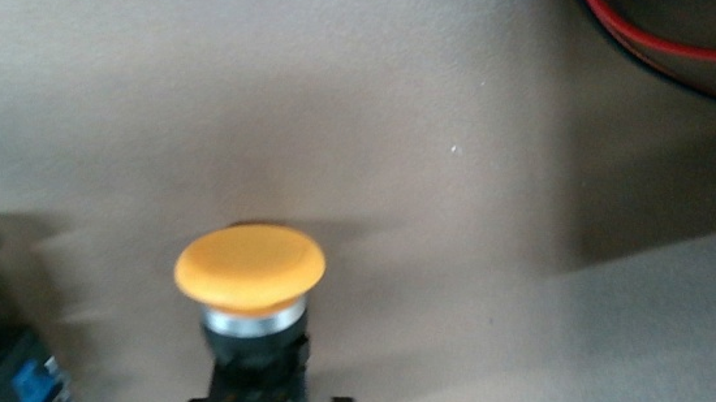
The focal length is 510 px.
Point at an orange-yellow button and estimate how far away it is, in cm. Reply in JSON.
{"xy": [249, 268], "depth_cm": 12.6}
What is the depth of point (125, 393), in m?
0.176
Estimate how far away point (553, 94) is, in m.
0.136
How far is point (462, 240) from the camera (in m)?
0.153
